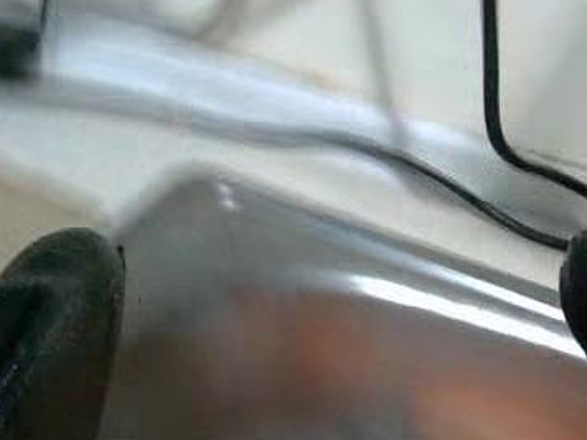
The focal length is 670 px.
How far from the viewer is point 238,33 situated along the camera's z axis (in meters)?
0.386

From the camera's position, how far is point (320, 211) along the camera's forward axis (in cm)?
32.3

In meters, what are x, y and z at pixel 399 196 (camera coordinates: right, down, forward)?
(0.059, -0.013, 0.365)

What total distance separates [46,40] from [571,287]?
365 millimetres

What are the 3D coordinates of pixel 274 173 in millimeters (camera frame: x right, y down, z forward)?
(-10, -25, 356)

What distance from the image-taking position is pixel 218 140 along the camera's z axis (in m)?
0.374

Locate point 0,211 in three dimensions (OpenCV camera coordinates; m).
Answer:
(-0.125, -0.004, 0.280)

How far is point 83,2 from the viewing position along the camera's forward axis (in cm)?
40.0

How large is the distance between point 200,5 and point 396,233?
0.178m

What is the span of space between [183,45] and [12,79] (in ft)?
0.334

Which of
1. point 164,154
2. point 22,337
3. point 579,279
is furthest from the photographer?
point 164,154

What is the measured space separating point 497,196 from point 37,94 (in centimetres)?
26.8

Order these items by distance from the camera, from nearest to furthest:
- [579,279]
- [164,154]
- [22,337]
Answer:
[22,337] < [579,279] < [164,154]

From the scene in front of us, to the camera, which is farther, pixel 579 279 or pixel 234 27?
pixel 234 27

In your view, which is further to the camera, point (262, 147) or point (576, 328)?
point (262, 147)

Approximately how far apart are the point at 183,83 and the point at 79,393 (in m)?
0.331

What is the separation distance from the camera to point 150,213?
0.299m

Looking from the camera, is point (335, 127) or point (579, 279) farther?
point (335, 127)

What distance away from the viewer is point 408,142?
37.1 cm

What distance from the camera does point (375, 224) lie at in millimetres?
332

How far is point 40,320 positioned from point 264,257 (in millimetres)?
224

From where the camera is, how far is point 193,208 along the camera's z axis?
0.311m

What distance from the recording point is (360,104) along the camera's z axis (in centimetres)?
38.1
